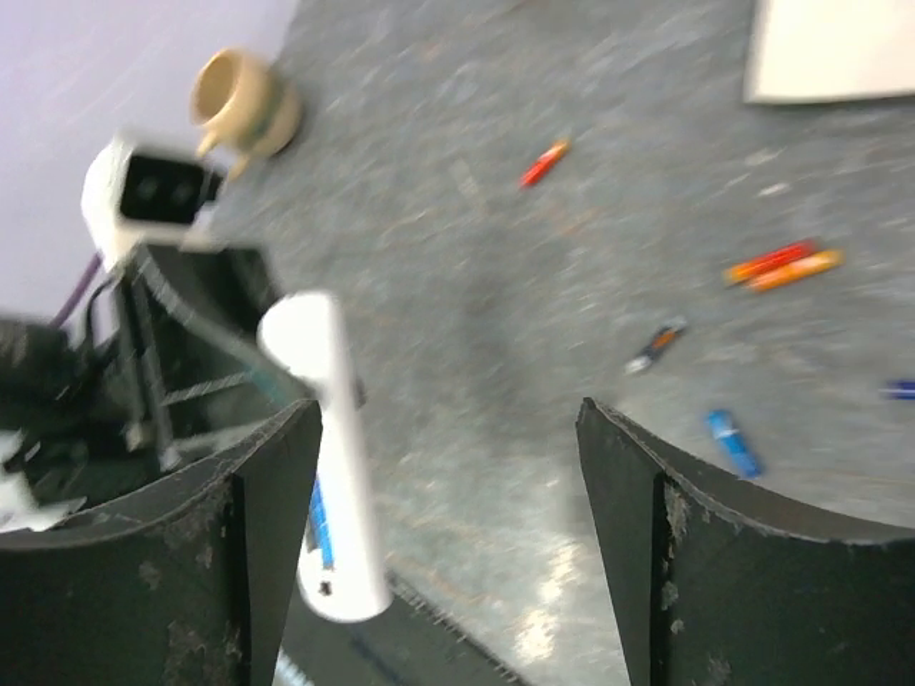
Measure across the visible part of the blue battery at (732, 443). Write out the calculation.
Physical span ≈ 4.2 cm
Edges: (713, 410), (751, 477)
Apparent span = sqrt((751 - 713)^2 + (477 - 410)^2) = 77 px
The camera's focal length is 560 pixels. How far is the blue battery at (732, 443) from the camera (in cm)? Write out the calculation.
Distance from the camera = focal length * physical span / apparent span = 560 * 4.2 / 77 = 30.5 cm
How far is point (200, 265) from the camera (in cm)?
28.7
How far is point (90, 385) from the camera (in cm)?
31.3
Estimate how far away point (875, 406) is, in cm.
29.2
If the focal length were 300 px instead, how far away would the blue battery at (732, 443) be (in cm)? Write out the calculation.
Distance from the camera = focal length * physical span / apparent span = 300 * 4.2 / 77 = 16.4 cm
